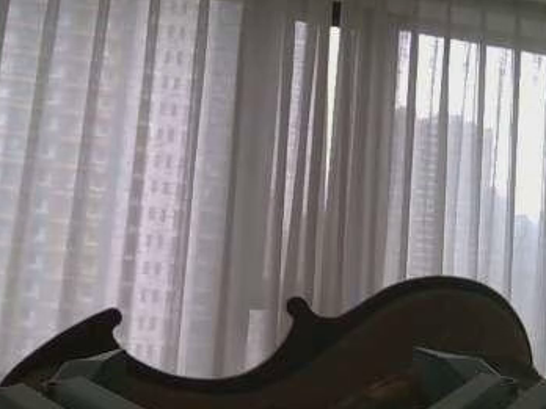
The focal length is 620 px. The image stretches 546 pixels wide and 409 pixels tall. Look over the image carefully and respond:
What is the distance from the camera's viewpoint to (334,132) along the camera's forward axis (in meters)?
2.643

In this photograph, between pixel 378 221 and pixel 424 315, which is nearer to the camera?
pixel 424 315

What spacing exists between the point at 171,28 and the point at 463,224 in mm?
1498

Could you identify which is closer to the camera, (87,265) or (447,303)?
(447,303)

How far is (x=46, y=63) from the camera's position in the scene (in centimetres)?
236.1

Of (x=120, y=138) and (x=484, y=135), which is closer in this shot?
(x=120, y=138)

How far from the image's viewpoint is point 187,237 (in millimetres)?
2429

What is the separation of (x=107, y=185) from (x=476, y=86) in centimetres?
167.9

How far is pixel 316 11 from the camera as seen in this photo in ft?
8.742

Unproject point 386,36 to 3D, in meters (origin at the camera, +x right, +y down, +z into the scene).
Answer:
(0.495, -0.736, 2.747)

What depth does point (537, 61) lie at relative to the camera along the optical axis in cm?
291.4

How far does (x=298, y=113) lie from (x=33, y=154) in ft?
3.528

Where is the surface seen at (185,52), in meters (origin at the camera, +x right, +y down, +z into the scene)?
(-0.354, -0.618, 2.501)

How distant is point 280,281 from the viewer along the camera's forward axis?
8.223ft

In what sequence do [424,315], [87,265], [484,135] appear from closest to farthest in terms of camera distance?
[424,315] < [87,265] < [484,135]

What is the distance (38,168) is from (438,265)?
66.19 inches

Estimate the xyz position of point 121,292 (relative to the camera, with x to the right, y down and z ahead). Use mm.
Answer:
(-583, 337, 2344)

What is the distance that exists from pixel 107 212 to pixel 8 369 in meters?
0.685

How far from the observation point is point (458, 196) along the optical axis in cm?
275.2

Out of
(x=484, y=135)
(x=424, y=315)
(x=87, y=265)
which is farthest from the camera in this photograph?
(x=484, y=135)

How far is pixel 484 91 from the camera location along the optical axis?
2.835 metres

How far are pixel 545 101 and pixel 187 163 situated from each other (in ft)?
5.506

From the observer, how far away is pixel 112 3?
2.445 m
